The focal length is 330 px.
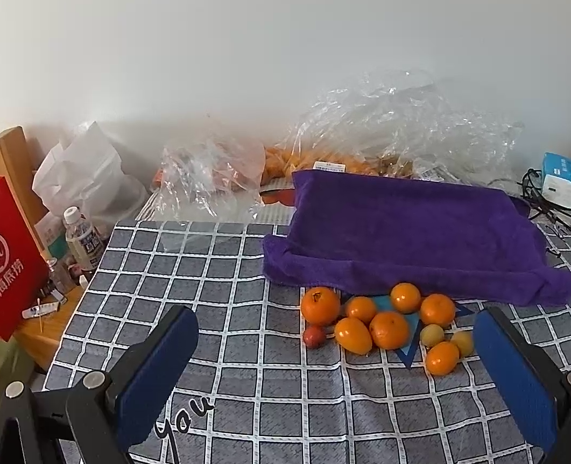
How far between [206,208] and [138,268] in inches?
5.44

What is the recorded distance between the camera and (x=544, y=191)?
0.49m

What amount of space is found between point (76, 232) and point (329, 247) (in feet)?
1.42

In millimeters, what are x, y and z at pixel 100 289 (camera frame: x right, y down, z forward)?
(-253, 79, 395)

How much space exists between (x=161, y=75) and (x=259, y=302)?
51.4 cm

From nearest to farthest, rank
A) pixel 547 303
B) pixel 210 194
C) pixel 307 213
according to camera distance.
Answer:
pixel 547 303, pixel 307 213, pixel 210 194

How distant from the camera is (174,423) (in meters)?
0.26

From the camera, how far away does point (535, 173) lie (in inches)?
22.54

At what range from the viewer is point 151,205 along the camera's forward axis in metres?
0.55

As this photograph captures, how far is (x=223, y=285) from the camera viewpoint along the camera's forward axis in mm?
400

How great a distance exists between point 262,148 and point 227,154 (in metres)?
0.07

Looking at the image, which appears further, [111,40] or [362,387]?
[111,40]

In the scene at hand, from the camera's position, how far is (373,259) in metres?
0.41

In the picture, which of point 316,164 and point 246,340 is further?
point 316,164

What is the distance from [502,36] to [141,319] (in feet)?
2.52

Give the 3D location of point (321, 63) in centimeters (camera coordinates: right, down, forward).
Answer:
(5.9, -31.1, 55.6)

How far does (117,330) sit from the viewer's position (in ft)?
1.11

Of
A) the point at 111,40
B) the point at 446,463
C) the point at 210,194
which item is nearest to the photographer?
the point at 446,463

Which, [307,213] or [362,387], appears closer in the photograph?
[362,387]

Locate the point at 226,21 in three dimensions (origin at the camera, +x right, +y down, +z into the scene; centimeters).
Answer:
(-12.6, -39.0, 52.8)

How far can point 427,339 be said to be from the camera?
30.1 centimetres

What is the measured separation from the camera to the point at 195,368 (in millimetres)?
309

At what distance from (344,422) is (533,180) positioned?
0.64 meters
